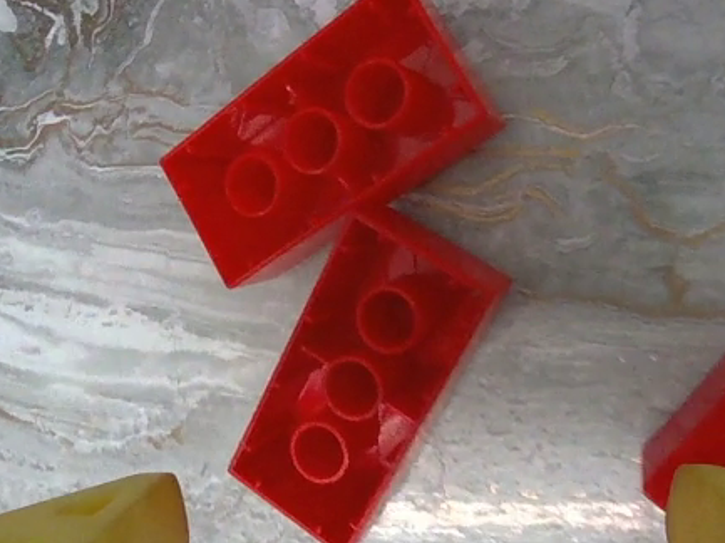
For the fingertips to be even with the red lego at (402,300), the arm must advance 4.2 cm.
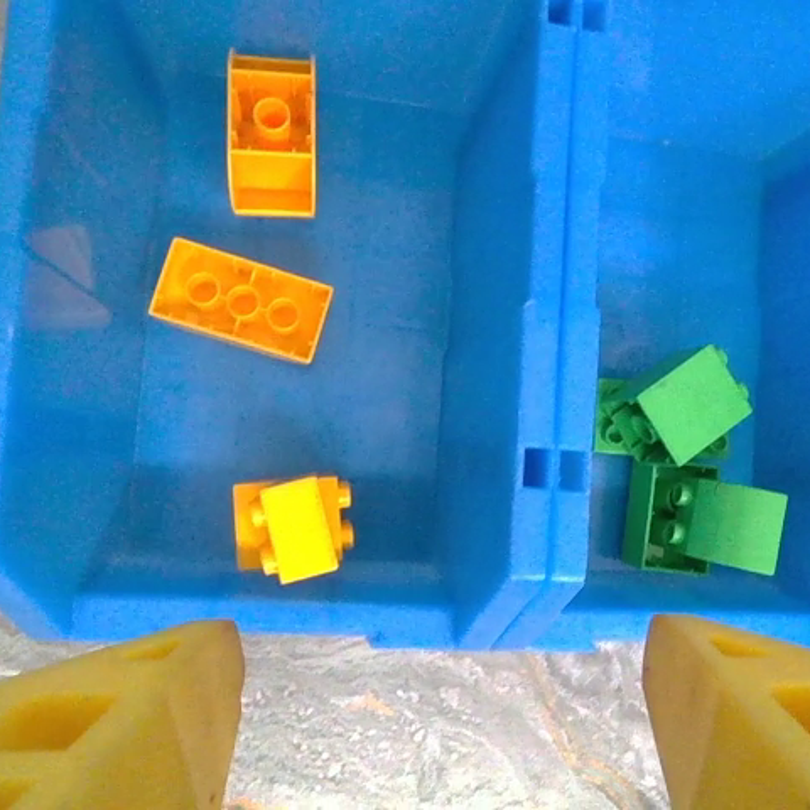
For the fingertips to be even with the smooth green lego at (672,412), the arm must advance 15.6 cm.
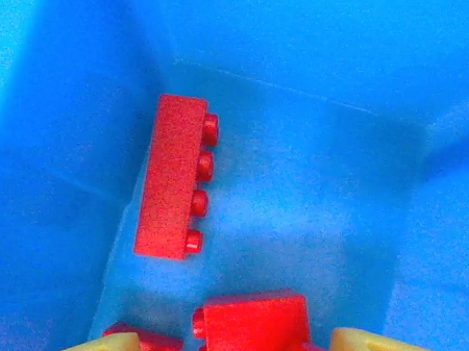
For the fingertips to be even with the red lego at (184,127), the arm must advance 8.7 cm.
